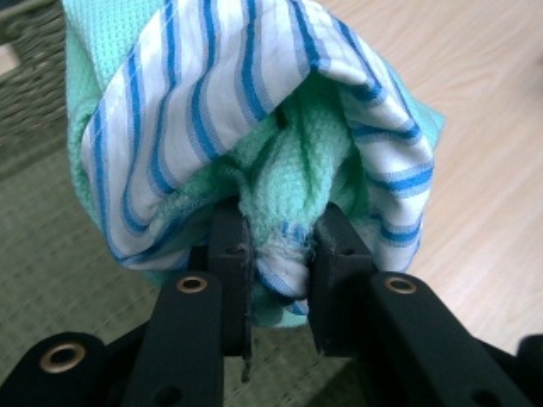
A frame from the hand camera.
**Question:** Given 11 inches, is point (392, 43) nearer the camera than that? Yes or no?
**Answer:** No

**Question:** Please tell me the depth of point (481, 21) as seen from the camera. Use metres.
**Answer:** 0.482 metres

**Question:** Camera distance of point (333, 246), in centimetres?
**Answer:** 8.1 centimetres

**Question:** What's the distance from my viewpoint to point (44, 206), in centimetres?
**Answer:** 30.0 centimetres

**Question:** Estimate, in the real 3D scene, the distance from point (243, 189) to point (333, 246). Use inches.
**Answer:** 1.2 inches

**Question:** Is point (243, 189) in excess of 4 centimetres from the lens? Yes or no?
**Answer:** Yes

